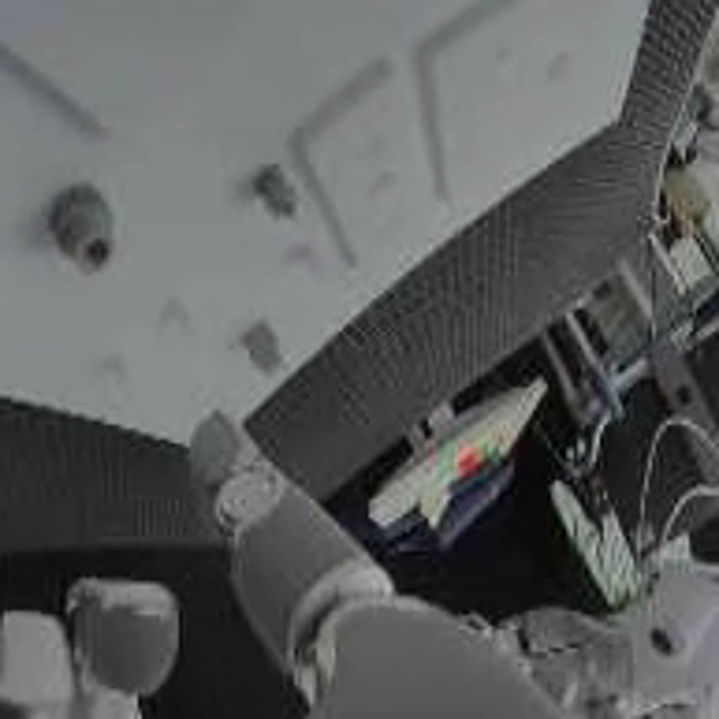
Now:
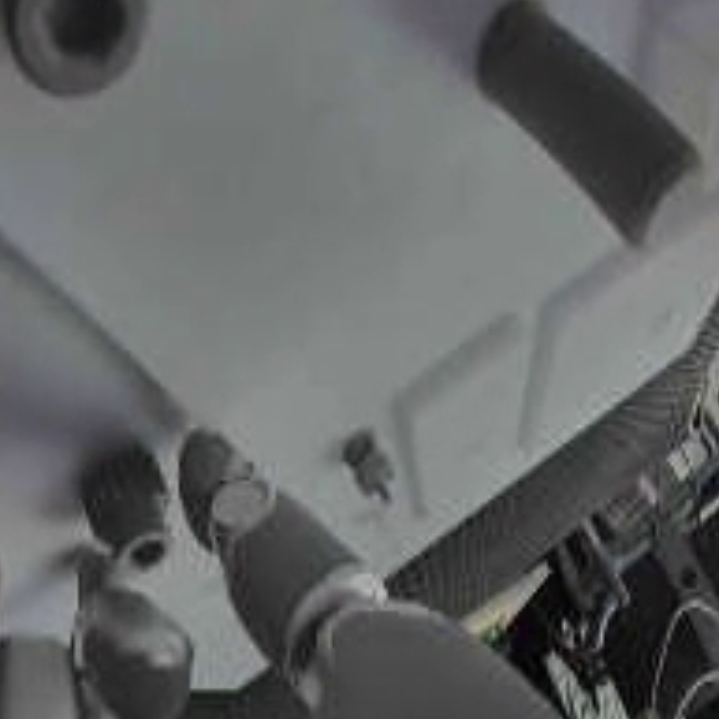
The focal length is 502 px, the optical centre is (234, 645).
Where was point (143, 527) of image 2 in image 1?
[92, 229]
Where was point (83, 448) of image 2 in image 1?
[52, 185]
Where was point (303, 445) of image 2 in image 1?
[218, 181]
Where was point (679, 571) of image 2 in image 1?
[676, 390]
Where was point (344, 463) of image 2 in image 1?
[257, 195]
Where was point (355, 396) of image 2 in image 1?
[255, 136]
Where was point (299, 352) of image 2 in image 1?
[195, 99]
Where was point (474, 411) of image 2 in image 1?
[372, 150]
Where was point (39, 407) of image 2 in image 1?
[18, 155]
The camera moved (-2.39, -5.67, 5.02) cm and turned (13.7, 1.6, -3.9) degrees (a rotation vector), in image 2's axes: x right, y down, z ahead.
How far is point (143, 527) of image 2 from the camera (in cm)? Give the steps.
Same point in image 1: (92, 229)
Lens distortion: too large to triangulate
Estimated depth ≈ 11.7 cm
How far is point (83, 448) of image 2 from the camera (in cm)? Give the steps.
Same point in image 1: (52, 185)
Lens distortion: too large to triangulate
Estimated depth ≈ 11.0 cm
